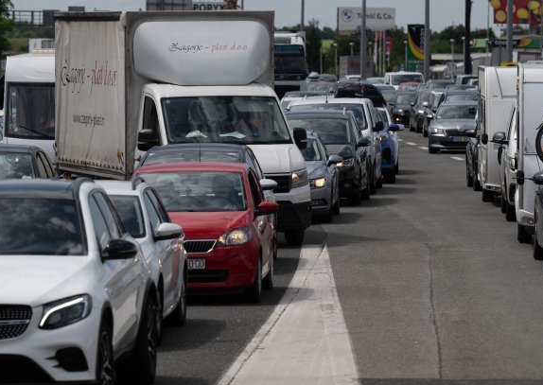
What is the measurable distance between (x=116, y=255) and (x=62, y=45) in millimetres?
17423

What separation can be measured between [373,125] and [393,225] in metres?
9.15

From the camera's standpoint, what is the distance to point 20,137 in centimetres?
3079

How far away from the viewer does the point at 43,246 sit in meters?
9.72

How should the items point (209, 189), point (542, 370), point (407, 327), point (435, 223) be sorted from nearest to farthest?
point (542, 370) → point (407, 327) → point (209, 189) → point (435, 223)

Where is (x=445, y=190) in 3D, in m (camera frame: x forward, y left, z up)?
(34.77, -4.13, 0.05)

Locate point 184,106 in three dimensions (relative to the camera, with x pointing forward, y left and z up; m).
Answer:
(22.75, 1.34, 1.33)

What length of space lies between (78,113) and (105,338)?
17.0 meters

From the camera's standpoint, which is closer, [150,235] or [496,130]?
[150,235]

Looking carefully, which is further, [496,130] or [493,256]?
[496,130]

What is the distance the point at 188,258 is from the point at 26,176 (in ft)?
22.5

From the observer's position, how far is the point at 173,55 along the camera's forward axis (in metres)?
23.2

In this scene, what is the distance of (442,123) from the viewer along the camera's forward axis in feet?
168

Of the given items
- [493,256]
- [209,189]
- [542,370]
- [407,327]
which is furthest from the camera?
[493,256]

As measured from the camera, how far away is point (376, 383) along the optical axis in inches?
411

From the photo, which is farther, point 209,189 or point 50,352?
point 209,189

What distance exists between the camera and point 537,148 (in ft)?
74.4

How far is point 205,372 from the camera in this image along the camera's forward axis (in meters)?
11.0

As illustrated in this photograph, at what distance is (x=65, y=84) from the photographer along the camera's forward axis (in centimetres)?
2667

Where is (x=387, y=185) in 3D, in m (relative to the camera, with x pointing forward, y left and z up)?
(36.68, -2.91, 0.17)

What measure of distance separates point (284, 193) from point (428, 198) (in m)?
10.7

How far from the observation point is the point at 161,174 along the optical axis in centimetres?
1702

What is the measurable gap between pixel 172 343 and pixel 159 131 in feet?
33.1
